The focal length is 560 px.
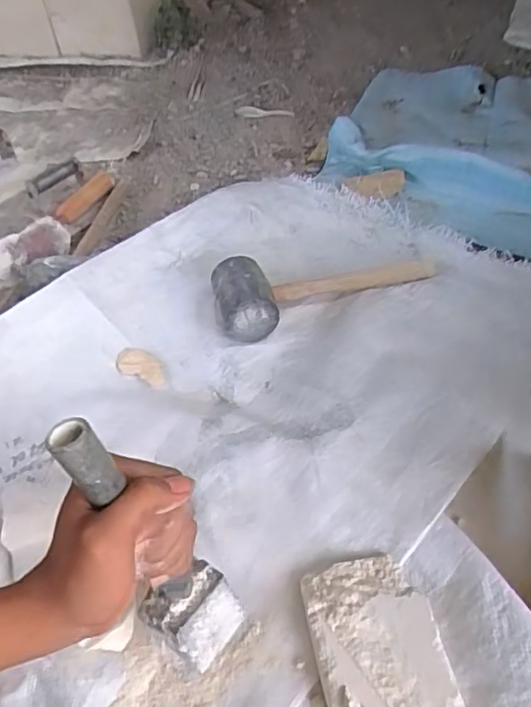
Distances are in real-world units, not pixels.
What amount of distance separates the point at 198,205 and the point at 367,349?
1.117 feet

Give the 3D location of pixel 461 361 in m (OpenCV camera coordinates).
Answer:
(0.225, 0.009, 0.645)

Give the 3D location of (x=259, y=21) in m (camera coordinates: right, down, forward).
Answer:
(-0.016, -0.916, 1.556)

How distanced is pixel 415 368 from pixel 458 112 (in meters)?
0.64

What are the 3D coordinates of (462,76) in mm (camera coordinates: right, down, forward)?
(389, -546, 1112)

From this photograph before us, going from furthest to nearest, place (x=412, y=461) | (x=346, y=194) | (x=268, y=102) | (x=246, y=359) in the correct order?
(x=268, y=102) > (x=346, y=194) > (x=246, y=359) > (x=412, y=461)

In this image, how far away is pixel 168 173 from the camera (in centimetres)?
95.9

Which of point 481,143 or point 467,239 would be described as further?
point 481,143

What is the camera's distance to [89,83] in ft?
4.15

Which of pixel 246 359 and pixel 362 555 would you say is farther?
pixel 246 359

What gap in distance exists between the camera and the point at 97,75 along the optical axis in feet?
4.22

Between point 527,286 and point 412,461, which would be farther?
point 527,286

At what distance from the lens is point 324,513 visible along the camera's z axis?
0.53 m

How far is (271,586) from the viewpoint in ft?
1.64

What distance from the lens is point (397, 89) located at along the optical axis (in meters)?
1.10

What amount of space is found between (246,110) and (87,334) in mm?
647

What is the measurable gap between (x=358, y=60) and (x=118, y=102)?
54.2cm

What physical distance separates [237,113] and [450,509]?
2.872ft

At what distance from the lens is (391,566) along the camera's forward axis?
1.603 ft

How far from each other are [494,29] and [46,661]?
147.9 centimetres

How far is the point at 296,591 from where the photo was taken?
0.49 meters

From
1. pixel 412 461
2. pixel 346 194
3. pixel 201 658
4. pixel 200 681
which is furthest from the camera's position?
pixel 346 194

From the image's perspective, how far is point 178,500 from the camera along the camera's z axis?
1.007 feet
